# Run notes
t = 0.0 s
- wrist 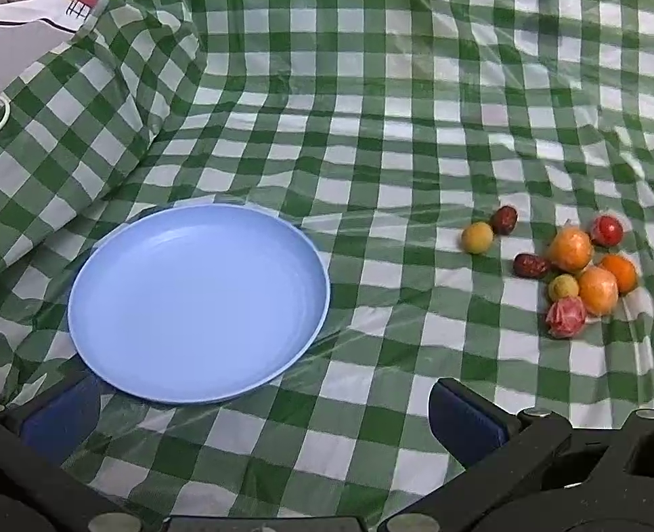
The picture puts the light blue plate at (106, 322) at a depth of 0.36 meters.
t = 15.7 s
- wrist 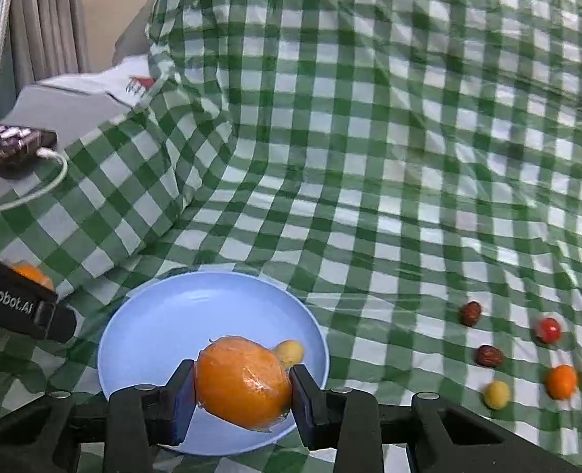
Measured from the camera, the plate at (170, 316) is 0.36 meters away.
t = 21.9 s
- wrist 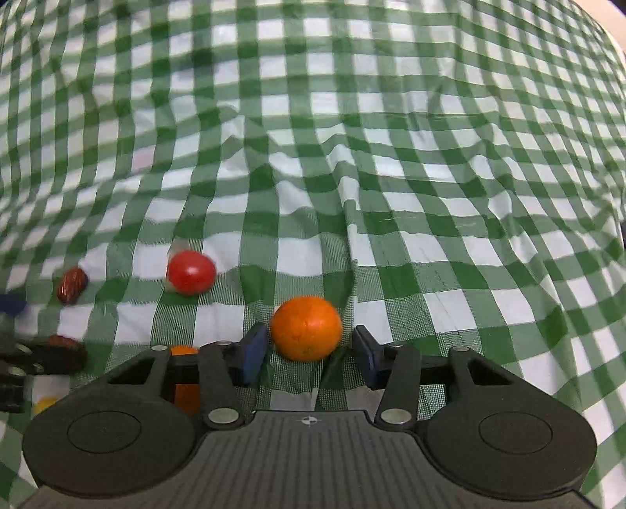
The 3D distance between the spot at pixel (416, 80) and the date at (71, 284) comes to 0.44 meters.
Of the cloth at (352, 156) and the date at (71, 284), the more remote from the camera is the cloth.
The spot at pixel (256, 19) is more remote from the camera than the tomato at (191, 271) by 0.11 meters.
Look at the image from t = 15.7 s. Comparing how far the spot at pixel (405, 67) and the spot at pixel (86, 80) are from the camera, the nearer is the spot at pixel (86, 80).
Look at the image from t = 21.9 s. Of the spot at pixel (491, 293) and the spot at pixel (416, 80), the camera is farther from the spot at pixel (416, 80).
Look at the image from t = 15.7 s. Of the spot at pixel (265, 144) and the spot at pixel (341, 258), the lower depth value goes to the spot at pixel (341, 258).
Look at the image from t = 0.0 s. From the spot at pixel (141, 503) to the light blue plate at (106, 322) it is 0.15 meters.
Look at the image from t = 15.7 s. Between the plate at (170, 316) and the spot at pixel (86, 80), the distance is 0.36 meters.
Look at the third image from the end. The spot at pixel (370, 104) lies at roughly 0.61 meters from the camera.
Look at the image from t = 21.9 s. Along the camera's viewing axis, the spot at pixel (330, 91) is 0.33 meters out.
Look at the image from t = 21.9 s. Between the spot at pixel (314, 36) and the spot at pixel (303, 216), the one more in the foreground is the spot at pixel (303, 216).
